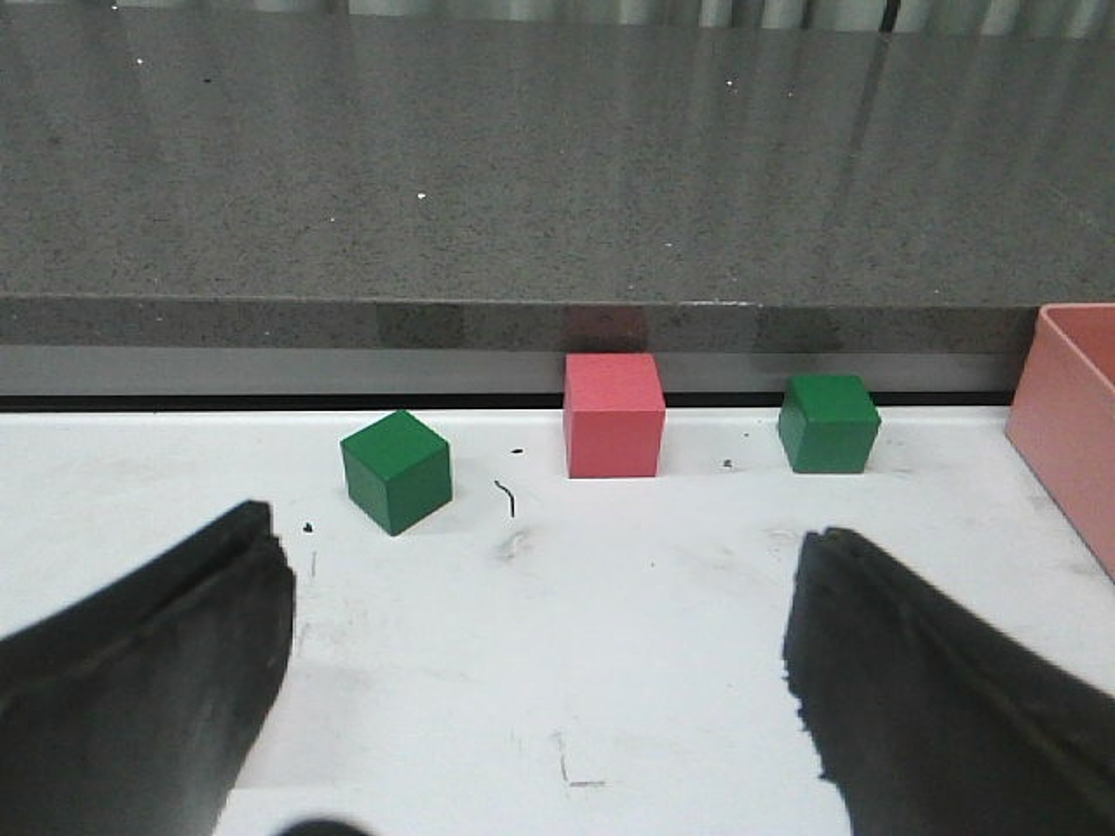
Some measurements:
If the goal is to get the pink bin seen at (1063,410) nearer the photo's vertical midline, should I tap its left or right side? right
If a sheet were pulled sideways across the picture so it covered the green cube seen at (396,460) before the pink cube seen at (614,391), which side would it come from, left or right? left
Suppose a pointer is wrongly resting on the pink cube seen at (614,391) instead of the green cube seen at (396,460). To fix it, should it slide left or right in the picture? left
